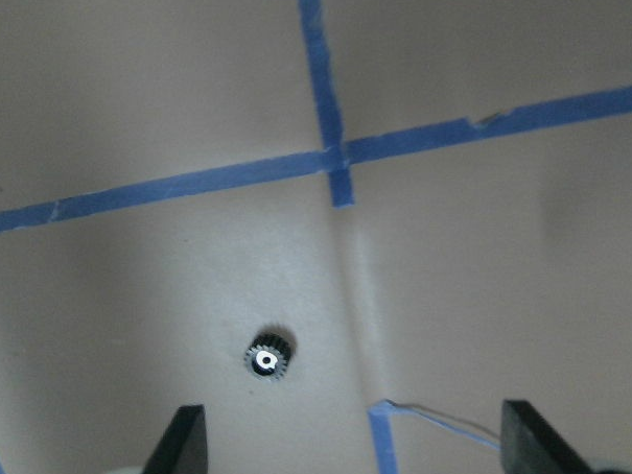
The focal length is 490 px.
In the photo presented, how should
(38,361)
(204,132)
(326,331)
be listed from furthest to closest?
1. (38,361)
2. (326,331)
3. (204,132)

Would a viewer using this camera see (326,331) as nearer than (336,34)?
No

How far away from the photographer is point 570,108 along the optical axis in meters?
0.187

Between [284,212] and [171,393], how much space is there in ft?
0.395

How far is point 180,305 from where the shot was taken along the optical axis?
0.791 ft

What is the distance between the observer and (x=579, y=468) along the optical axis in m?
0.110

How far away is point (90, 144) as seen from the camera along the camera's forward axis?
8.75 inches

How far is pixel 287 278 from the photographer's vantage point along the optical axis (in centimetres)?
22.8

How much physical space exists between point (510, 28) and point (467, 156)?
0.049 m

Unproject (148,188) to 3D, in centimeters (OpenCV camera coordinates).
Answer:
(-7.7, -2.2, 22.4)

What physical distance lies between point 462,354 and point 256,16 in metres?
0.173

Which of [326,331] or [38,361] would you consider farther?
[38,361]

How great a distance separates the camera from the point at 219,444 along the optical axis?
0.264 meters

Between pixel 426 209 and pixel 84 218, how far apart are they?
16.2cm

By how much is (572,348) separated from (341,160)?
5.25 inches

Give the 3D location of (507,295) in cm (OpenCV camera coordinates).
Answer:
(8.4, 2.6, 21.4)

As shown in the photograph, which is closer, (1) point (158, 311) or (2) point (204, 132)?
(2) point (204, 132)

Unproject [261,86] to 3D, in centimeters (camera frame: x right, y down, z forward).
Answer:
(-2.3, -6.3, 20.2)

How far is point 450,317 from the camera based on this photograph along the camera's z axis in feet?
0.727

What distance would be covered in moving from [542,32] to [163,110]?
155 mm

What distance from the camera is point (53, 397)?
272 millimetres

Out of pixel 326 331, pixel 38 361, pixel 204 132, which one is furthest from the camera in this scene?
pixel 38 361

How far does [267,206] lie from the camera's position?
218 mm
